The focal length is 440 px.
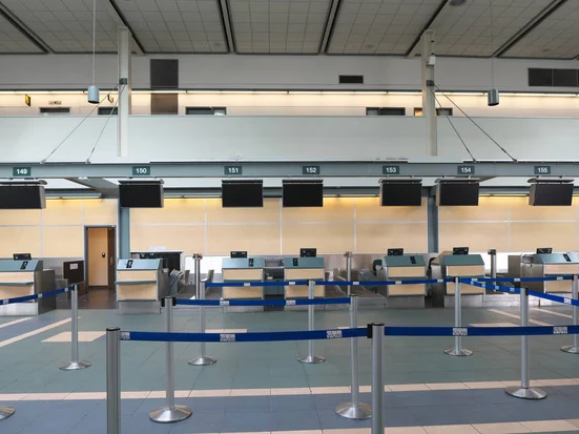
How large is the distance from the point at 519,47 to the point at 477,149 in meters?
3.45

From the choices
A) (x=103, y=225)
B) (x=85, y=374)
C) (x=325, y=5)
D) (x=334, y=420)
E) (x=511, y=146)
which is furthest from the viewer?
(x=103, y=225)

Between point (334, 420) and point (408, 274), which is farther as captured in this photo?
point (408, 274)

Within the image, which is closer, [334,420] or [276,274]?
[334,420]

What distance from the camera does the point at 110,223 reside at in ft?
47.3

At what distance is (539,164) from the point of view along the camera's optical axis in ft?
29.4

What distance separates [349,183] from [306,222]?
233 cm

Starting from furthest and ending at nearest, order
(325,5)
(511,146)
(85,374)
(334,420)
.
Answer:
(511,146)
(325,5)
(85,374)
(334,420)

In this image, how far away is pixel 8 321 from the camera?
9614mm

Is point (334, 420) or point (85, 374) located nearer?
point (334, 420)

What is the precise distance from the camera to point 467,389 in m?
4.95

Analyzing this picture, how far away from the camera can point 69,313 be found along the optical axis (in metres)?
10.4

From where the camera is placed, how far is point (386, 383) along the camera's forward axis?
521 cm

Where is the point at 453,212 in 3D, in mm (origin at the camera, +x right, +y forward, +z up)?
(5558, 14729, 142)

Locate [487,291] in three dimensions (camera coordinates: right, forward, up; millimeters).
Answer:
(5255, 11545, -1984)

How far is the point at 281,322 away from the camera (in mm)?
9010

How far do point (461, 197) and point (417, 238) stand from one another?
5.31 metres

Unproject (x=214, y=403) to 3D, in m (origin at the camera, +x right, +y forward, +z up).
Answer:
(-0.79, 4.64, -1.97)

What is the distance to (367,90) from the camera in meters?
13.2

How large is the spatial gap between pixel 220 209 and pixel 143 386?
9.53 metres

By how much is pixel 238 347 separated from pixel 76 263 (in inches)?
356

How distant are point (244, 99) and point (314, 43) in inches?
106

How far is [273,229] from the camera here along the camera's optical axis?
14.5 meters
